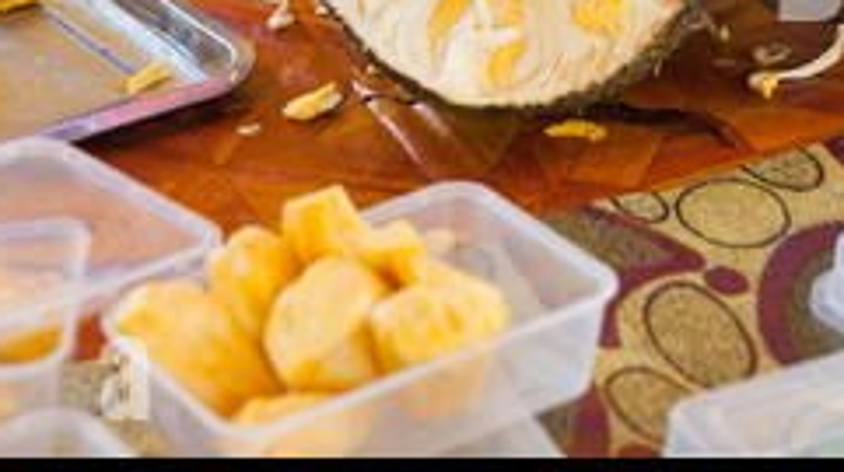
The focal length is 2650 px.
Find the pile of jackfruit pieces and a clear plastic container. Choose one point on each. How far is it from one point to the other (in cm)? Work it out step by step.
Pile of jackfruit pieces: at (316, 323), depth ≈ 90.1 cm
Clear plastic container: at (453, 379), depth ≈ 90.4 cm
Gap in the image plane ≈ 5.0 cm
Depth gap = 90.4 - 90.1 = 0.3 cm
Distance = √(gap in the image plane² + depth gap²) = √(5.0² + 0.3²) = 5.0 cm
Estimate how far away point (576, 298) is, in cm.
94.4
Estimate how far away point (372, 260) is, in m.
0.930
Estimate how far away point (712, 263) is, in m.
1.040
